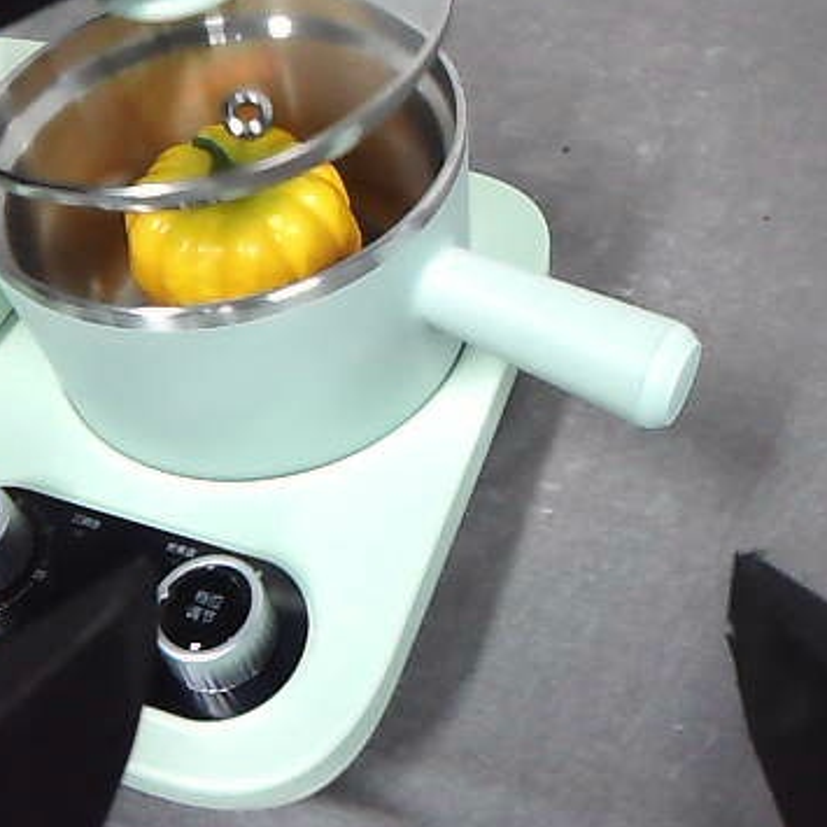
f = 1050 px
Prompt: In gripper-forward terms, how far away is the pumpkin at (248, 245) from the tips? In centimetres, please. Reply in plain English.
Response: Looking down the gripper's axis, the fingertips are behind the pumpkin at (248, 245) by 23.4 centimetres.

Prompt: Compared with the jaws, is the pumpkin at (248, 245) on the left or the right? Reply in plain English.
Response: Measured against the claw, the pumpkin at (248, 245) lies left.

